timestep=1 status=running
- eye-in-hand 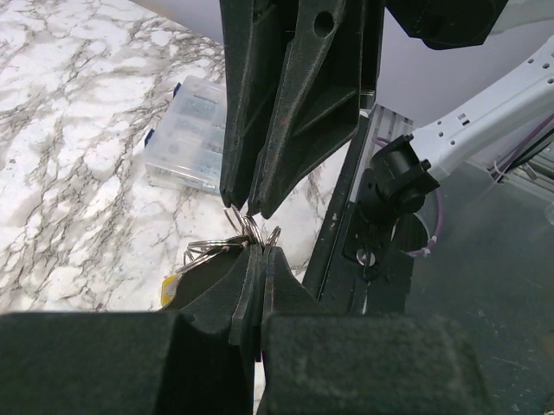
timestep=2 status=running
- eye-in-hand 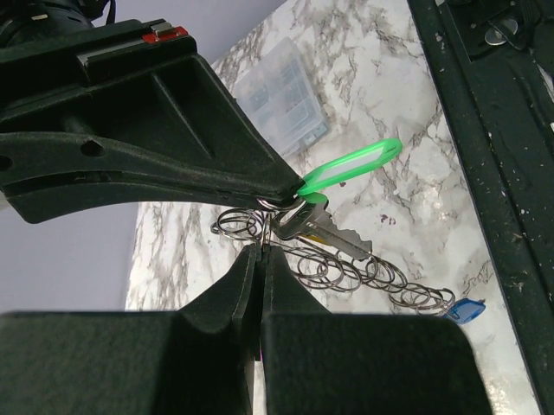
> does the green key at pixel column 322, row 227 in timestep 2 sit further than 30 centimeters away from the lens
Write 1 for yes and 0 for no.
0
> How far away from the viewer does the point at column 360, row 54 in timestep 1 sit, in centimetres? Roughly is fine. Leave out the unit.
15
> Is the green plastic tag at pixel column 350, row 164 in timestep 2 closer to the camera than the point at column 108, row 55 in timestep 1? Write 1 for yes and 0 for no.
1
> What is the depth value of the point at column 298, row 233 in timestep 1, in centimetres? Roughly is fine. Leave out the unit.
51
